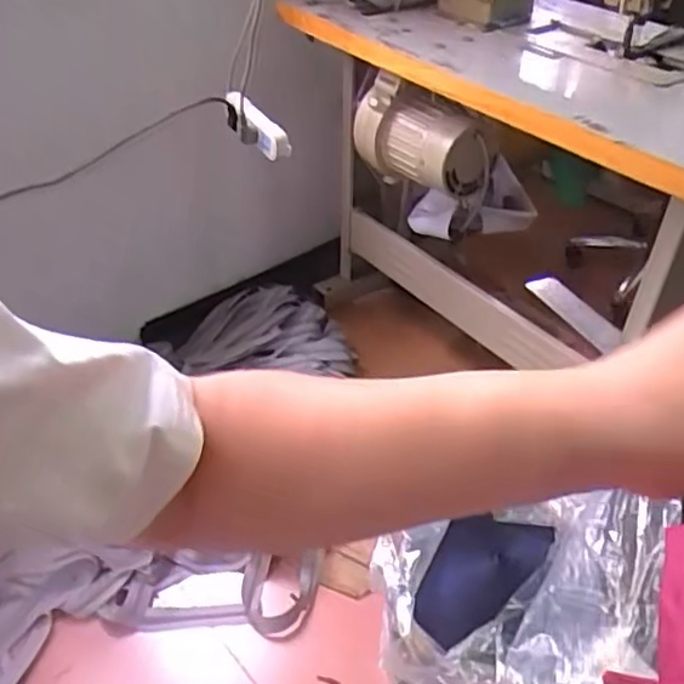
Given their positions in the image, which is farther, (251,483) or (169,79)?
(169,79)

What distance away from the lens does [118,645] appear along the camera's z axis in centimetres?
108.7

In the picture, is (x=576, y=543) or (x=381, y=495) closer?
(x=381, y=495)

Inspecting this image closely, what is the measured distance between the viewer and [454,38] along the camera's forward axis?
3.485 feet

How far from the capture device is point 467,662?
86.8 cm

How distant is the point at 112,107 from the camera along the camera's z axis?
49.16 inches

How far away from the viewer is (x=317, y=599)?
3.711ft

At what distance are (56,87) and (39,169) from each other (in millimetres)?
165

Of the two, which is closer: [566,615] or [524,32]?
[566,615]

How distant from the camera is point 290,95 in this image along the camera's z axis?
50.39 inches

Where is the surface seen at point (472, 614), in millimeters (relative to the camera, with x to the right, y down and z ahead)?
(172, 359, 909)

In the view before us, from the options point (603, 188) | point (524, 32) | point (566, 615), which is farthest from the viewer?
point (603, 188)

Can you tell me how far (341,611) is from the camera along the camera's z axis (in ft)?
3.67

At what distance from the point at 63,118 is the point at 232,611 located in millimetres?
921

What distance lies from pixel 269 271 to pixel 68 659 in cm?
94.0

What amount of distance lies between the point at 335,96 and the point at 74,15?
465 mm

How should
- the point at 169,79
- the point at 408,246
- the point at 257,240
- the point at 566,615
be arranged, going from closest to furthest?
the point at 566,615 < the point at 169,79 < the point at 408,246 < the point at 257,240

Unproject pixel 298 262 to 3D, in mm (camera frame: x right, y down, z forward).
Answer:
(-104, -193, 1671)

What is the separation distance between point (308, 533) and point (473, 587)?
675mm

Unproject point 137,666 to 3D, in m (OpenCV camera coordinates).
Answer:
(-0.320, 0.508, 1.079)

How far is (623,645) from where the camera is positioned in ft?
2.28

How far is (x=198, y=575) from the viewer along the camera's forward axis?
1.15 metres
